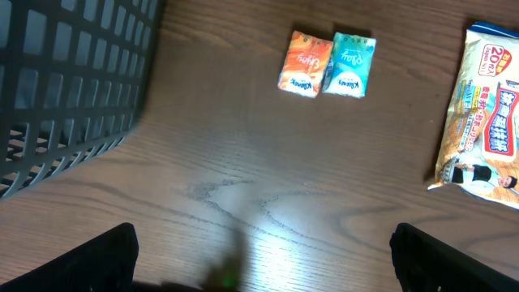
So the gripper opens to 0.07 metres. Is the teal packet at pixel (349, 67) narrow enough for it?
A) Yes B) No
A)
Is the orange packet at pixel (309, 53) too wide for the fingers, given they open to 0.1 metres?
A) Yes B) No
B)
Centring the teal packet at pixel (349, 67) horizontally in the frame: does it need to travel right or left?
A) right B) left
B)
